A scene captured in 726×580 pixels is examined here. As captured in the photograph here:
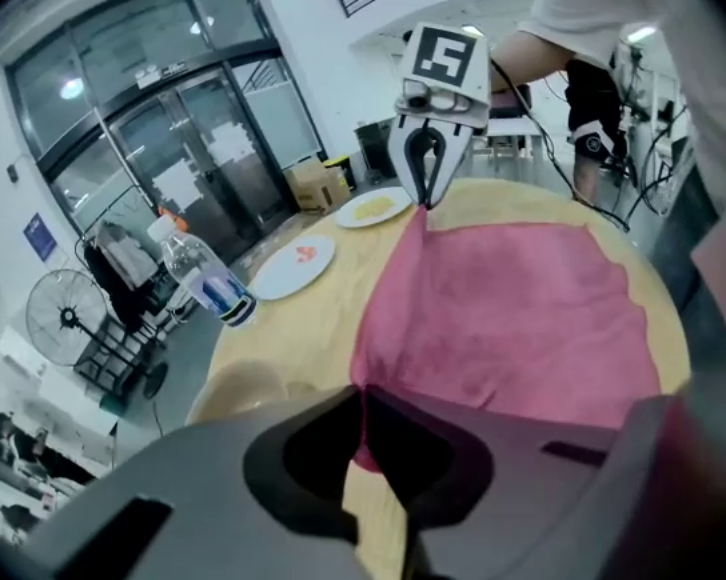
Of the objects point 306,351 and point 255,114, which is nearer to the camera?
point 306,351

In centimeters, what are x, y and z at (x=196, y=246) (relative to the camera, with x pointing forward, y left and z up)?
(20.0, 20.2, 5.3)

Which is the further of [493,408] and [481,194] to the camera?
[481,194]

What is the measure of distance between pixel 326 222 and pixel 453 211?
254 millimetres

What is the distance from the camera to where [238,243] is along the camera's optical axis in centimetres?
262.2

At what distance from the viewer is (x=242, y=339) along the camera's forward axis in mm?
248

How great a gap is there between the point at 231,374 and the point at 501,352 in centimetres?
22.9

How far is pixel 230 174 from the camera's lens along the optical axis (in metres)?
2.22

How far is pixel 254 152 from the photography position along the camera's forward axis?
2341 mm

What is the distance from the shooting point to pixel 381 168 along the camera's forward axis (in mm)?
2801

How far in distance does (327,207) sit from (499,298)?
106.51 inches

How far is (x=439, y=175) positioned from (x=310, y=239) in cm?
24.6

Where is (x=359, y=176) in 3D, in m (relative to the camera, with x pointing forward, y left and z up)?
(2.989, 0.052, 1.837)

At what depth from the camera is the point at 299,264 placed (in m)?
0.32

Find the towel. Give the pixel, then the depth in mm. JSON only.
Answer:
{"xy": [510, 315], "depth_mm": 155}

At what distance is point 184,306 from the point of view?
1.97 metres

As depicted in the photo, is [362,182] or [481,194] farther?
[362,182]

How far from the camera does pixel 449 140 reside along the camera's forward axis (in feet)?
0.59
